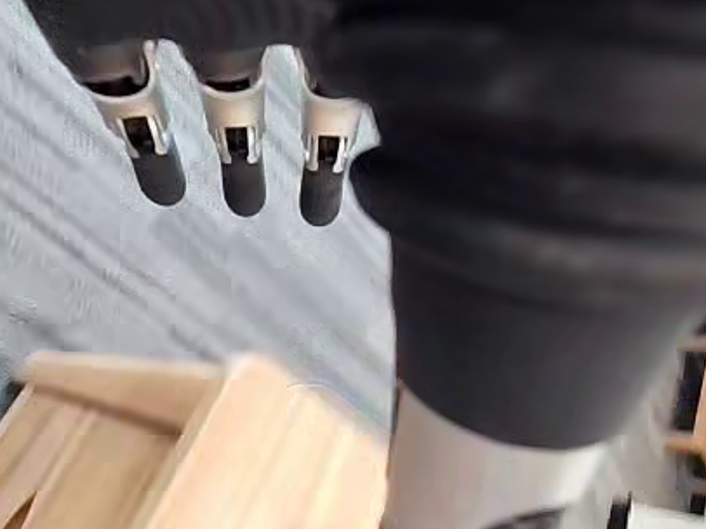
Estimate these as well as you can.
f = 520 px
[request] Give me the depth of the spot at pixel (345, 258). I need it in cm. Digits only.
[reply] 88.7
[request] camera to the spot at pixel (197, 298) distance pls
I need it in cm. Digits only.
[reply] 69.6
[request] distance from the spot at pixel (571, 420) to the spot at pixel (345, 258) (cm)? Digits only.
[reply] 82.6
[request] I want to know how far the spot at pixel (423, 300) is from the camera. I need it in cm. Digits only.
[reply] 6.4
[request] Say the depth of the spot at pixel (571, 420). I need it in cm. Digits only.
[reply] 6.3
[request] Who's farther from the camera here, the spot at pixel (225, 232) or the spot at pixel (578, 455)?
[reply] spot at pixel (225, 232)
